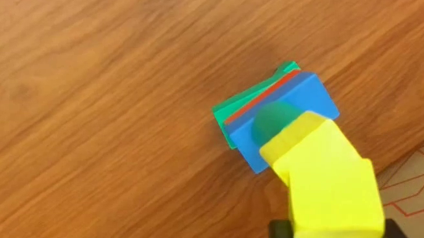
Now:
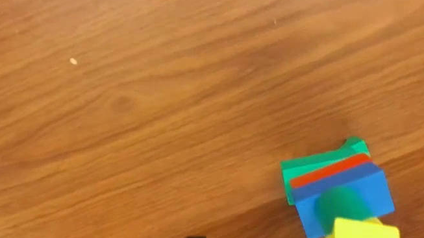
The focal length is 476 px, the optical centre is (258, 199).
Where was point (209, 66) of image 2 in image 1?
[105, 26]
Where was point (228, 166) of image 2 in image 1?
[160, 132]
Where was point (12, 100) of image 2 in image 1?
out of view
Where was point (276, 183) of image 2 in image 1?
[217, 136]
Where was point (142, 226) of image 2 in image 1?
[87, 222]
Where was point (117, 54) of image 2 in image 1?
out of view
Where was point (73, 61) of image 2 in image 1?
out of view
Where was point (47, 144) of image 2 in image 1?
out of view
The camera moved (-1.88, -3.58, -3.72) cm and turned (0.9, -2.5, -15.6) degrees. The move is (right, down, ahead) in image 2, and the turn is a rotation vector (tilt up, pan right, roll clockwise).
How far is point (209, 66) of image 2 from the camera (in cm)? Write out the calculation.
Match in image 1: (105, 26)
Lens distortion: small
Without the rotation = (105, 26) rotated by (-0.9, 2.5, 15.6) degrees = (178, 5)
Disparity in y = 5 - 66 = -61 px
Pixels from centre = 5 - 199 = -194 px
Depth = (focal length * move down - pixels from centre * move ahead) / disparity = (476 * (-3.58) - (-194) * (-3.72)) / (-61) = (-1704.08 - 721.68) / (-61) = -2425.76 / (-61) = 39.8 cm
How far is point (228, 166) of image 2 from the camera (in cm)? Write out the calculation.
Match in image 1: (160, 132)
Lens distortion: small
Without the rotation = (160, 132) rotated by (-0.9, 2.5, 15.6) degrees = (202, 119)
Disparity in y = 119 - 166 = -47 px
Pixels from centre = 119 - 199 = -80 px
Depth = (focal length * move down - pixels from centre * move ahead) / disparity = (476 * (-3.58) - (-80) * (-3.72)) / (-47) = (-1704.08 - 297.6) / (-47) = -2001.68 / (-47) = 42.6 cm
